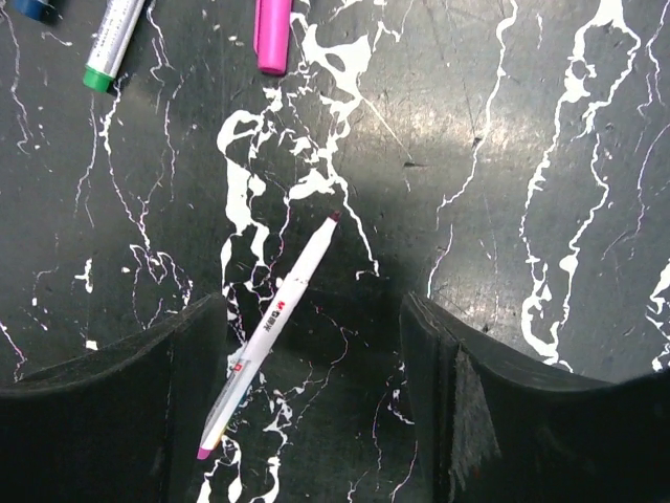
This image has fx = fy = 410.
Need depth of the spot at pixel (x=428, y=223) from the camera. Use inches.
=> 6.8
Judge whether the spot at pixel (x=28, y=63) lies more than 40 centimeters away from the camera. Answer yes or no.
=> no
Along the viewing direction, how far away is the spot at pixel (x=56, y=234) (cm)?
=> 18.7
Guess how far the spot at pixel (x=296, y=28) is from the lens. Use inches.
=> 6.4
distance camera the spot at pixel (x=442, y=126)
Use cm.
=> 16.4
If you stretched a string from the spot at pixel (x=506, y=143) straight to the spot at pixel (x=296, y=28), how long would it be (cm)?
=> 9.5
